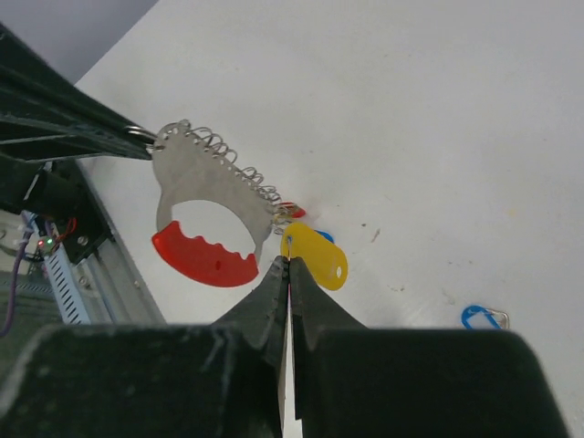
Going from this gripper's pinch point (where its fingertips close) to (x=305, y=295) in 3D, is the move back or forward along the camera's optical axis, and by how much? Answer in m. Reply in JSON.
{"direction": "back", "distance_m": 0.050}

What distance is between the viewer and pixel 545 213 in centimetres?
29.7

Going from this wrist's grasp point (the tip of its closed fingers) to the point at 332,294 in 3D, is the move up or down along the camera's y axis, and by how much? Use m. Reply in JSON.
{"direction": "down", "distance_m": 0.052}

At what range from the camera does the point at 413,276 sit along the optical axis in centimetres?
31.9

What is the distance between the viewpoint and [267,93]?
0.464 meters

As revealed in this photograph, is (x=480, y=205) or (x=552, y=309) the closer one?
(x=552, y=309)

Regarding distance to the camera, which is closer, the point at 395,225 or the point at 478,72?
the point at 395,225

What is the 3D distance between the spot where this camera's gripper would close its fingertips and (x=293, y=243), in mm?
12

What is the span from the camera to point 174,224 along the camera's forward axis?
217 millimetres

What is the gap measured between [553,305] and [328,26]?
1.340ft

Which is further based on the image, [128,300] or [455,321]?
[128,300]

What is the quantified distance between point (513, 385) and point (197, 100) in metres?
0.538

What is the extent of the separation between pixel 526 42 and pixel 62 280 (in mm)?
630

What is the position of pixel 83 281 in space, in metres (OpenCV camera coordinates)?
(-0.280, 0.080, 0.470)

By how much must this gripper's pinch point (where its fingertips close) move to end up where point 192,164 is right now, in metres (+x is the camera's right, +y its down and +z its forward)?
(-0.060, -0.052, 0.066)

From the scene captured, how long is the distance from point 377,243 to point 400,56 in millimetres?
226

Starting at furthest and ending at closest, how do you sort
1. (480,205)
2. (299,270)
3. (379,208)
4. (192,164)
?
1. (379,208)
2. (480,205)
3. (192,164)
4. (299,270)

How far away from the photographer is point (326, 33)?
0.463 metres

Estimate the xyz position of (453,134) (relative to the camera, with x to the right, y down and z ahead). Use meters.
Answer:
(0.160, -0.086, 0.351)

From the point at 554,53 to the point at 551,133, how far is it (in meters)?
0.090

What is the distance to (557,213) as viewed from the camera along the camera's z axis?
294 millimetres

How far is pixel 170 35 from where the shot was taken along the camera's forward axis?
0.595 metres

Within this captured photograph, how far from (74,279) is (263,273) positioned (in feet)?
0.941

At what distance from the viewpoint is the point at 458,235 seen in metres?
0.317

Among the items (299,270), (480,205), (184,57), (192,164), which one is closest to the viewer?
(299,270)

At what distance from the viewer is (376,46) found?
425mm

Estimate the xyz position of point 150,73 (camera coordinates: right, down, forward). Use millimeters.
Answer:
(-235, -243, 578)
